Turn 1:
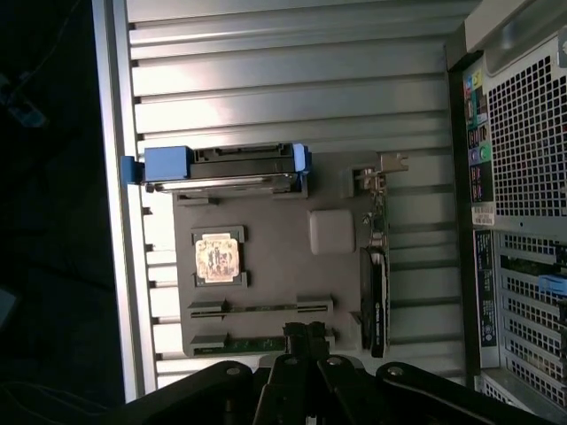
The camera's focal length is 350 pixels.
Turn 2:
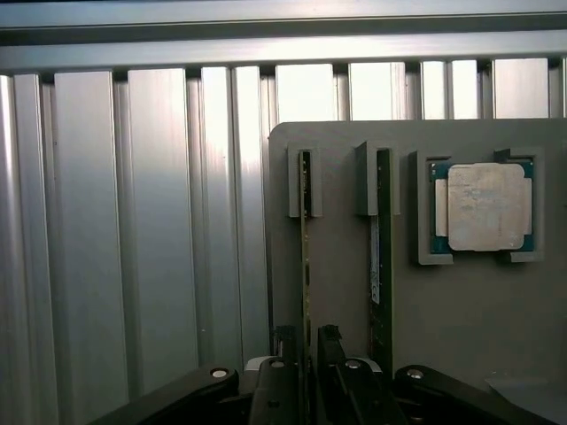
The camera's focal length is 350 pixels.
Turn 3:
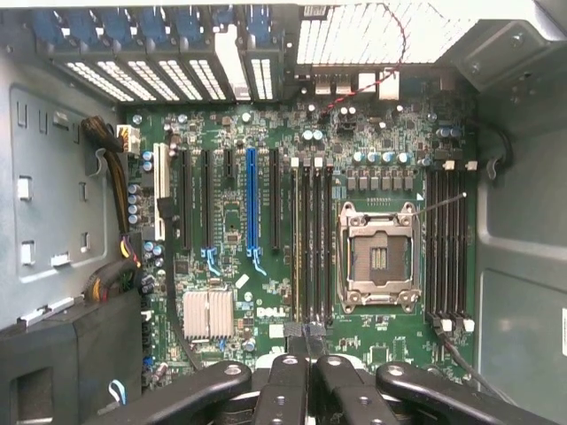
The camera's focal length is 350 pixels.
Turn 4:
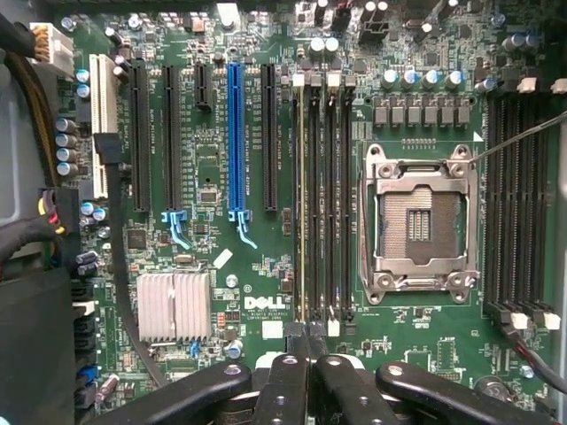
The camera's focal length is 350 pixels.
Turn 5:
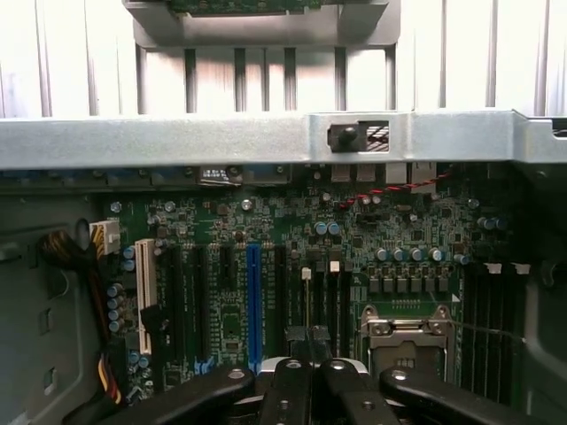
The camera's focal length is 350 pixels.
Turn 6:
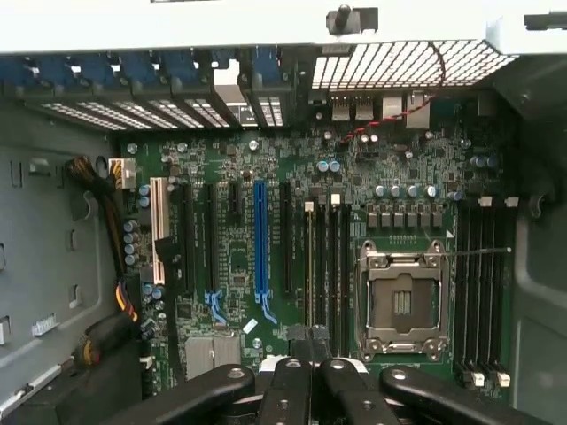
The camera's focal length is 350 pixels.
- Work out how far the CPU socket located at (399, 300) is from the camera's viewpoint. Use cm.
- 28.7 centimeters
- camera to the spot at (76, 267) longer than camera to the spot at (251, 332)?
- no
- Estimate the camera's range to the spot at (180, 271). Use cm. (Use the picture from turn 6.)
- 29.4 centimeters
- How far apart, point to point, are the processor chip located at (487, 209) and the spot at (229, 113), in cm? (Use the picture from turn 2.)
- 14.1 centimeters
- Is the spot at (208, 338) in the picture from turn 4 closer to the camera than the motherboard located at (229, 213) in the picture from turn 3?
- yes
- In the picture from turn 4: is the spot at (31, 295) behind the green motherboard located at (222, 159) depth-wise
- no
